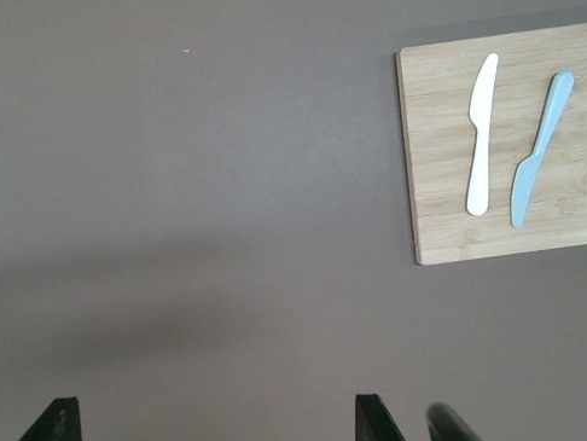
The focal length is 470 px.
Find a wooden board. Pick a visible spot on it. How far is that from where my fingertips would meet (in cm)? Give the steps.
Where the fingertips would meet: at (217, 403), depth ~ 16.4 cm
Wooden board: at (581, 193), depth ~ 51.5 cm
Ahead = object depth - fingertip depth = 51.5 - 16.4 = 35.1 cm
Right of the fingertips ~ 38.2 cm
Down from the fingertips ~ -10.3 cm
Total distance = sqrt(ahead**2 + right**2 + down**2) = sqrt(35.1**2 + 38.2**2 + (-10.3)**2) = 52.9 cm
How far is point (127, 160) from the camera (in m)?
0.522
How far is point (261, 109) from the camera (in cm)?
51.7
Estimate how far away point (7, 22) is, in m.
0.508
